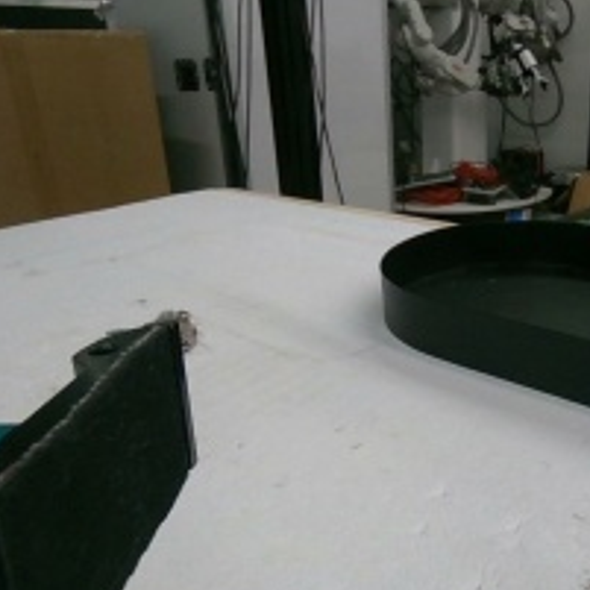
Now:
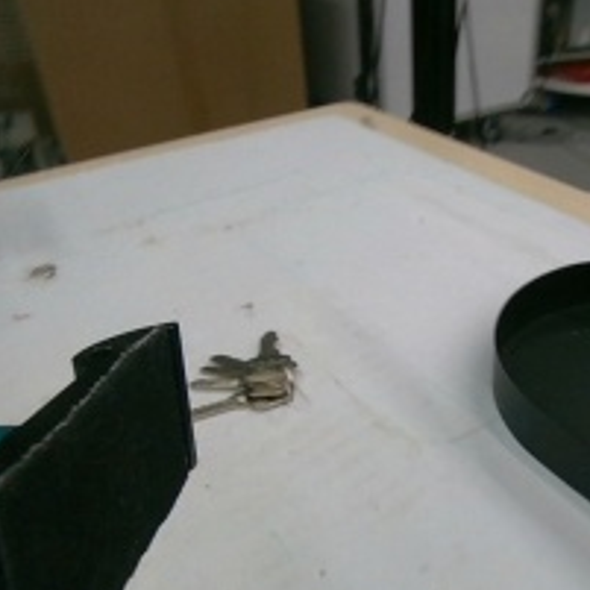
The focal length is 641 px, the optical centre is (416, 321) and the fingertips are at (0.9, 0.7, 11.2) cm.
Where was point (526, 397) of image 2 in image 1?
[427, 299]
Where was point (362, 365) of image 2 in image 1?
[260, 323]
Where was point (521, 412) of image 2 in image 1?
[419, 317]
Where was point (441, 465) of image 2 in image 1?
[345, 369]
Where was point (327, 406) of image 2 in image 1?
[229, 349]
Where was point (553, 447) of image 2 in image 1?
[449, 336]
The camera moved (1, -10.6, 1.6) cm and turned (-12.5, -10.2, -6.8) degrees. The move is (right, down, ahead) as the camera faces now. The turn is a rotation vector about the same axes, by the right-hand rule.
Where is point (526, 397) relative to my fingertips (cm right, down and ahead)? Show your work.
Match in image 1: (427, 299)
Lens distortion: small
Corrected for the turn = (427, 299) rotated by (12.5, 10.2, 6.8) degrees = (556, 162)
Shift in y = 162 − 397 = -235 px
Pixels from centre = 162 − 321 = -159 px
Depth = (focal length × move down − pixels from centre × move ahead) ÷ shift = (641 × (-10.6) − (-159) × 1.6) ÷ (-235) = (-6794.6 − (-254.4)) ÷ (-235) = -6540.2 ÷ (-235) = 27.8 cm
Right of the camera = (x − centre x) × depth ÷ focal length = (526 − 416) × 27.8 ÷ 641 = 4.8 cm
Down from the camera = (y − centre y) × depth ÷ focal length = (397 − 321) × 27.8 ÷ 641 = 3.3 cm
Offset = (right, down, depth) − fingertips = (4.8, 3.3, 27.8) − (0.9, 0.7, 11.2) = (3.9, 2.6, 16.6) cm
Would closing now pinch that exact spot? no
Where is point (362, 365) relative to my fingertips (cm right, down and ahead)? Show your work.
Match in image 1: (260, 323)
Lens distortion: small
Corrected for the turn = (260, 323) rotated by (12.5, 10.2, 6.8) degrees = (384, 171)
Shift in y = 171 − 365 = -194 px
Pixels from centre = 171 − 321 = -150 px
Depth = (focal length × move down − pixels from centre × move ahead) ÷ shift = (641 × (-10.6) − (-150) × 1.6) ÷ (-194) = (-6794.6 − (-240)) ÷ (-194) = -6554.6 ÷ (-194) = 33.8 cm
Right of the camera = (x − centre x) × depth ÷ focal length = (362 − 416) × 33.8 ÷ 641 = -2.8 cm
Down from the camera = (y − centre y) × depth ÷ focal length = (365 − 321) × 33.8 ÷ 641 = 2.3 cm
Offset = (right, down, depth) − fingertips = (-2.8, 2.3, 33.8) − (0.9, 0.7, 11.2) = (-3.7, 1.6, 22.6) cm
Would closing now pinch that exact spot? no
